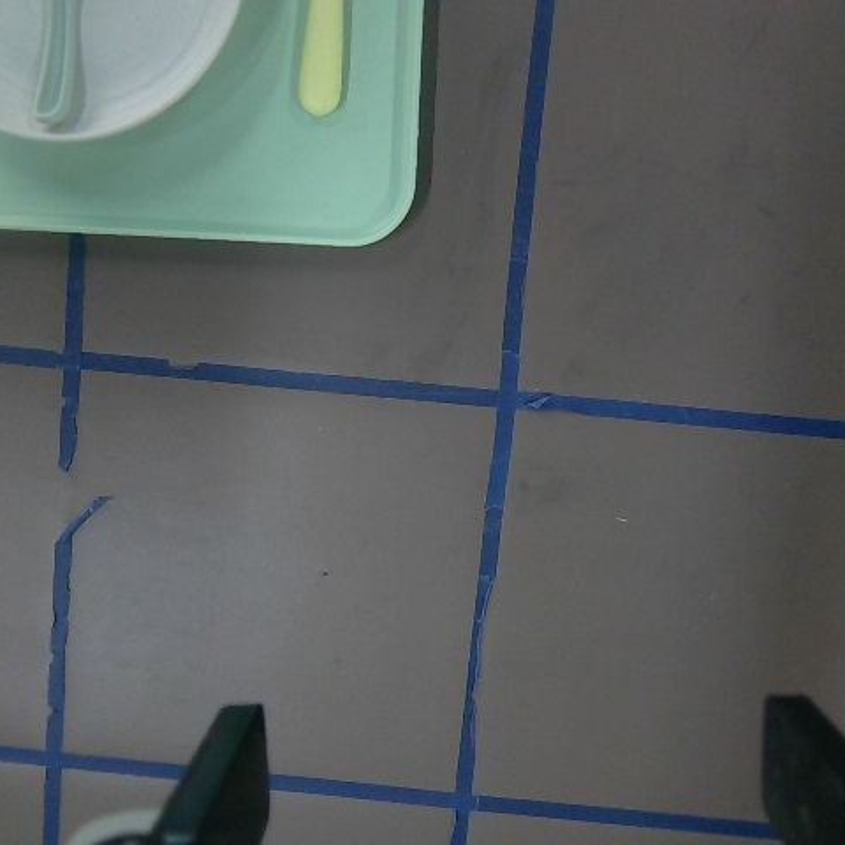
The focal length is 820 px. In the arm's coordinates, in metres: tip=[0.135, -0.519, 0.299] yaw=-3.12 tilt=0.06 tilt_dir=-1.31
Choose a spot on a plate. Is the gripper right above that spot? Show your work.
Plate: pixel (146, 53)
Spot straight below the gripper: (483, 502)
Offset right in the picture ≈ -0.174 m
Offset up in the picture ≈ 0.249 m
Picture right, in the arm's axes = (cos(yaw), sin(yaw)) = (cos(-3.12), sin(-3.12)) = (-1.000, -0.022)
Picture up, in the arm's axes = (-sin(yaw), cos(yaw)) = (0.022, -1.000)
Move = offset right × picture right + offset up × picture up = -0.174 × (-1.000, -0.022) + 0.249 × (0.022, -1.000) = (0.179, -0.245) m
Goal = tip + move = (0.135, -0.519) + (0.179, -0.245) = (0.314, -0.764) m
Length of the move = √(0.179² + (-0.245)²) = 0.303 m
Lined up (within 0.02 m)? 0.303 ≥ 0.02, so no
